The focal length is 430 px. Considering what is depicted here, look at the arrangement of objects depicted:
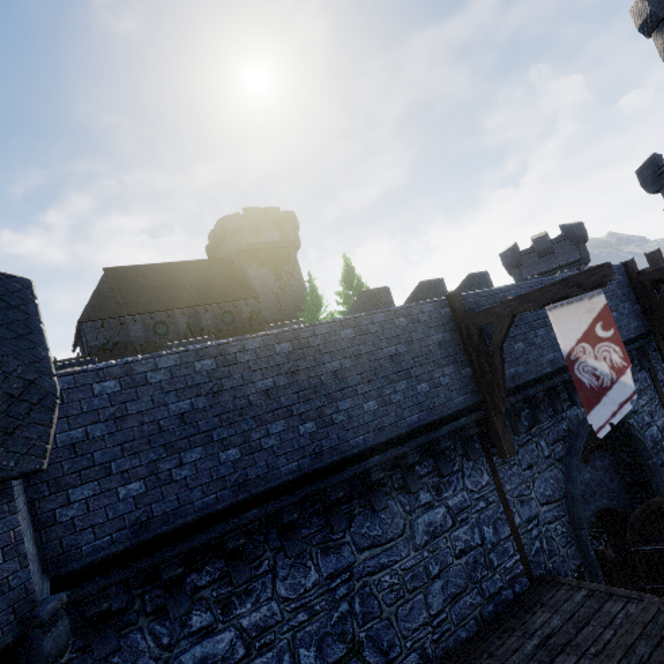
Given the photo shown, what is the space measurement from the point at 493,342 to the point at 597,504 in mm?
7951

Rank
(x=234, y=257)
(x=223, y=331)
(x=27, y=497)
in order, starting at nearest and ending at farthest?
(x=27, y=497) → (x=223, y=331) → (x=234, y=257)

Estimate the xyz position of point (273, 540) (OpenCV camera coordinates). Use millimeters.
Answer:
(-1014, 3562, 7195)

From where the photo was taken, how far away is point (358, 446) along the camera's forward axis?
26.4ft

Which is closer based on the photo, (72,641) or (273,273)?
(72,641)

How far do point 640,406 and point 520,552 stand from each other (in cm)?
832

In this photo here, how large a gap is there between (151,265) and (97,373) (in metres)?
35.9

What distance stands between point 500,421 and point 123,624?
8356 millimetres

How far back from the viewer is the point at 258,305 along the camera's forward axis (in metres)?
40.3

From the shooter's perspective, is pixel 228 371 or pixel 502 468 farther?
pixel 502 468

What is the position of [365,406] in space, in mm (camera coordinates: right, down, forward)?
(620, 1464, 8422)

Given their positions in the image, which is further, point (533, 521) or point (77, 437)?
point (533, 521)

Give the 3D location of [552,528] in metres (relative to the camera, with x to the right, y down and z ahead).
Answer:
(5.57, 5.00, 11.24)

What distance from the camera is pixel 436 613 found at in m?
8.59

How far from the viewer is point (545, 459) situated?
467 inches

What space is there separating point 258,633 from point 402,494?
149 inches

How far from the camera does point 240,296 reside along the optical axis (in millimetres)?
39183

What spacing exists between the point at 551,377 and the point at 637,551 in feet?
23.2

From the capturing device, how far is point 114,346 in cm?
3225

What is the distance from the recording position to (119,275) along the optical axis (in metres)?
36.2

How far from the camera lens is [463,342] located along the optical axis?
10.5 metres

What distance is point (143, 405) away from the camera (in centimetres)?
620

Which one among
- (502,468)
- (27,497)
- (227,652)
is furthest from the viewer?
(502,468)
